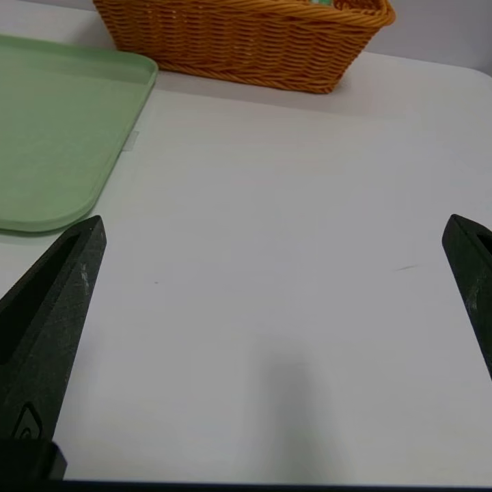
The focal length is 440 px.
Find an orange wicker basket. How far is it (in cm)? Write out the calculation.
Location: (275, 43)
Edges: (117, 46), (364, 46)
Size in the image = 364 − 117 = 247 px
True size ≈ 23.8 cm
Distance = focal length × true size ÷ size in the image = 440 × 23.8 ÷ 247 = 42.4 cm
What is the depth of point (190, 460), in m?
0.176
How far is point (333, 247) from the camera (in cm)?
28.1
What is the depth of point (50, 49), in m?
0.438
